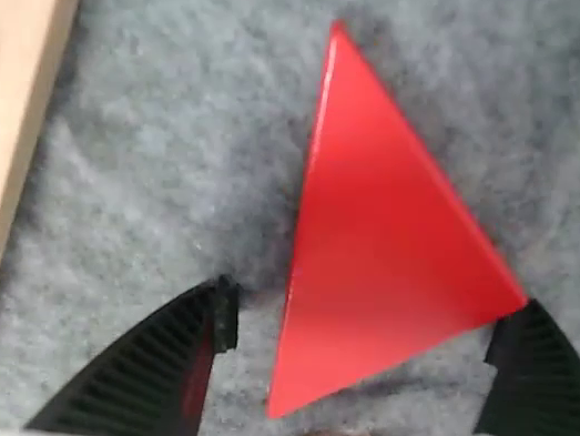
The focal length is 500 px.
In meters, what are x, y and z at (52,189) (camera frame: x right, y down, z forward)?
(-0.049, -0.006, 0.103)

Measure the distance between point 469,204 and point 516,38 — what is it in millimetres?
32

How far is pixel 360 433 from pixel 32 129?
0.361 feet

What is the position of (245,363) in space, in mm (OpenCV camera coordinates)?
(-11, 36, 126)

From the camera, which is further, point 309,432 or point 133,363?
point 309,432

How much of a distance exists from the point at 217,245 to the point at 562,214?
7.0 centimetres

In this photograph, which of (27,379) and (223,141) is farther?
(27,379)

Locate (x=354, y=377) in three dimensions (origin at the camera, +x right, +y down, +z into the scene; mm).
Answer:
(15, 36, 117)

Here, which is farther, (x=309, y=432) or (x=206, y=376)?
(x=309, y=432)

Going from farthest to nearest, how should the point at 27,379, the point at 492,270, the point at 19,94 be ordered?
the point at 27,379 → the point at 492,270 → the point at 19,94

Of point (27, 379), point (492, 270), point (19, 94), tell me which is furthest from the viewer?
point (27, 379)

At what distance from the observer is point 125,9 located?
3.34 inches

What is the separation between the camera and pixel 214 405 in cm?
13.4

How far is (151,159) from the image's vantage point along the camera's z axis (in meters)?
0.099

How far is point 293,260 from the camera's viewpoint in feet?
0.340

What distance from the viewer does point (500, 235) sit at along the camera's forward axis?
0.348ft

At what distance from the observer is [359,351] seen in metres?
0.113

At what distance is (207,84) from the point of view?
9.1 centimetres

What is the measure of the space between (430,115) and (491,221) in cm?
2.7

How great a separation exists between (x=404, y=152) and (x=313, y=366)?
0.054 metres

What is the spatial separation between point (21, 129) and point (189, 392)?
0.183 ft

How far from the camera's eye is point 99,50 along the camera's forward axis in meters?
0.088

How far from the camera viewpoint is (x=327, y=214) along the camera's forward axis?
0.319 feet
